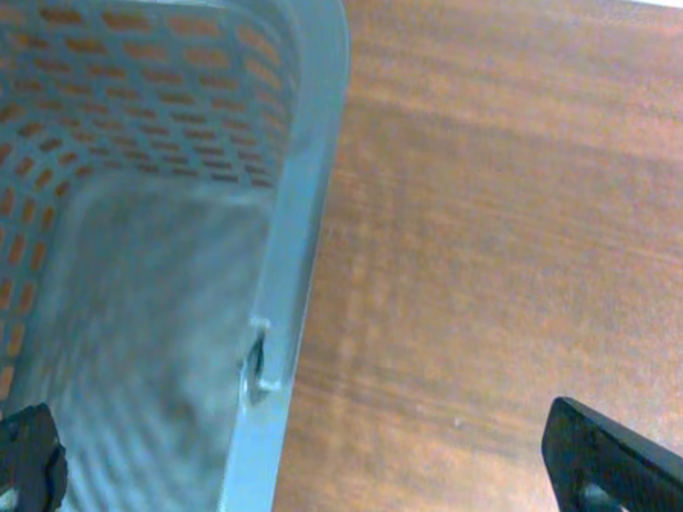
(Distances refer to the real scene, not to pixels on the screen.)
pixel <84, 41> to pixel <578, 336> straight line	40.9 cm
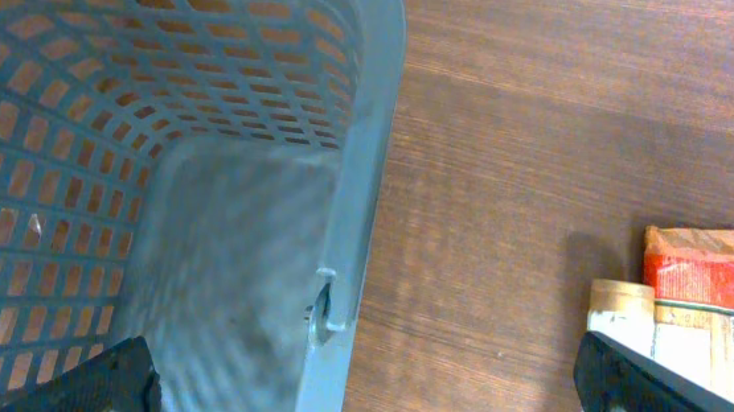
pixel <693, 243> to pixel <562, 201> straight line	11.3 cm
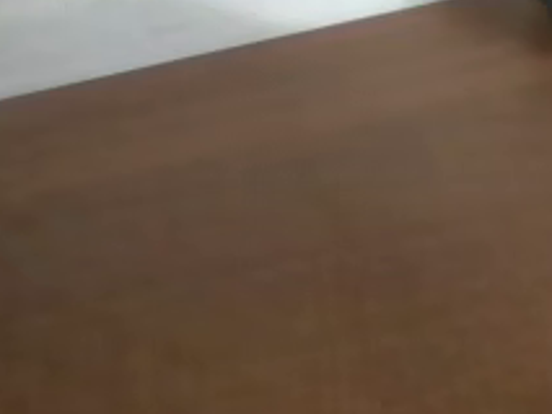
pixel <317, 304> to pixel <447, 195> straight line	9.7 cm
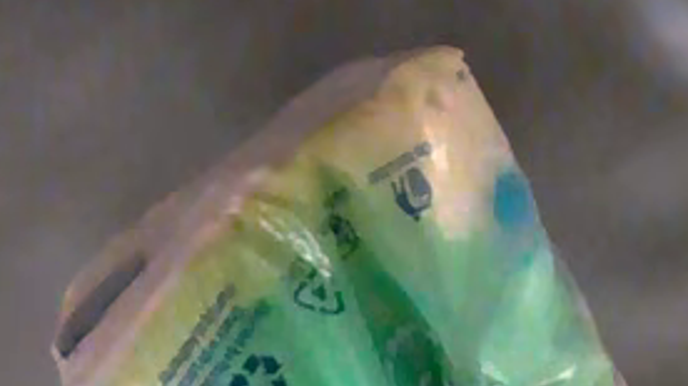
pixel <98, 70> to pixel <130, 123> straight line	1.0 cm
